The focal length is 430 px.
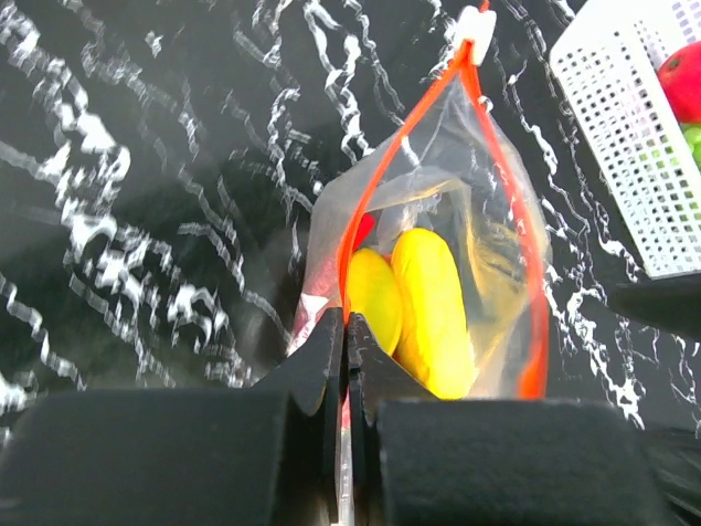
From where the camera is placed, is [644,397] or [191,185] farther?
[644,397]

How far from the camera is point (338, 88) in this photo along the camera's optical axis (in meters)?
0.369

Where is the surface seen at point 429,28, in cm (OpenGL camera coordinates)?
(7.5, 22.0, -40.3)

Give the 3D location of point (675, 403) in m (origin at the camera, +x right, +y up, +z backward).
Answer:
(0.353, -0.153, -0.460)

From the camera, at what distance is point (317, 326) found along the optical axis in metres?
0.128

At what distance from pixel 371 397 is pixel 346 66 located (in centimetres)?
35.3

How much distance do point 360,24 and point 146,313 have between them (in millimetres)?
301

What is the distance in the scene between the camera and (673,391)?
0.460 meters

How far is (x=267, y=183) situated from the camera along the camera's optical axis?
0.344 meters

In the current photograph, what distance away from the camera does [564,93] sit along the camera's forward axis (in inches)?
17.43

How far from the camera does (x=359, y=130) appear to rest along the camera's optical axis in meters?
0.372

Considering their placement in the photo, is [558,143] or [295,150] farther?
[558,143]

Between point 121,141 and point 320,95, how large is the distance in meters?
0.160

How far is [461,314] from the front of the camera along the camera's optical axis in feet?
0.972

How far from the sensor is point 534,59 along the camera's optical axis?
43.8cm

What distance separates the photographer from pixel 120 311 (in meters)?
0.304

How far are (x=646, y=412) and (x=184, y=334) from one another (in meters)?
0.465

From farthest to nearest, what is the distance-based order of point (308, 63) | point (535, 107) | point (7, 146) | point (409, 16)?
point (535, 107) → point (409, 16) → point (308, 63) → point (7, 146)

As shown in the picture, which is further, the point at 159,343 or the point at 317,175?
the point at 317,175

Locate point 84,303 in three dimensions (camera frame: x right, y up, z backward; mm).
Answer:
(-185, -28, -298)

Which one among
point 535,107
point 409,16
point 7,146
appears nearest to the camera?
point 7,146

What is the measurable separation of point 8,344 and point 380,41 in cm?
37.2

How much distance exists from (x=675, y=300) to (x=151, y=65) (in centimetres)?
35.7
